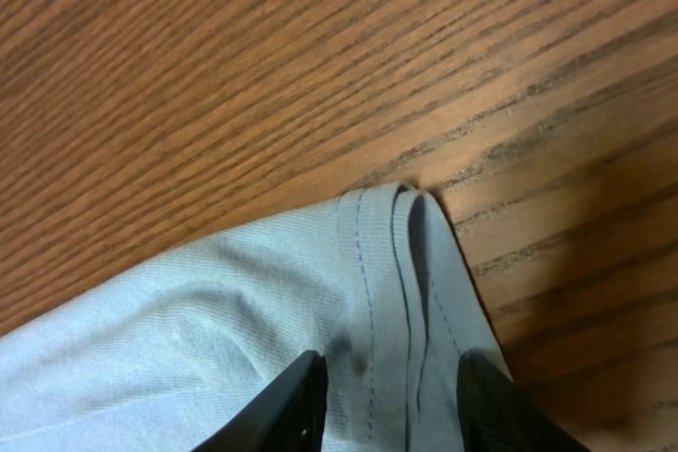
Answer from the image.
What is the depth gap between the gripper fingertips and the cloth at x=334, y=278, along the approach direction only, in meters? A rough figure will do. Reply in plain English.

Approximately 0.02 m.

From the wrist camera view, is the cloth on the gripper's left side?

yes

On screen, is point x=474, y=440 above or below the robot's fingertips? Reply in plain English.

Point x=474, y=440 appears below the robot's fingertips in the photo.

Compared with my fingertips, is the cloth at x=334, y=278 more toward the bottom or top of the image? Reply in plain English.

The cloth at x=334, y=278 is nearer the top of the image than the fingertips.

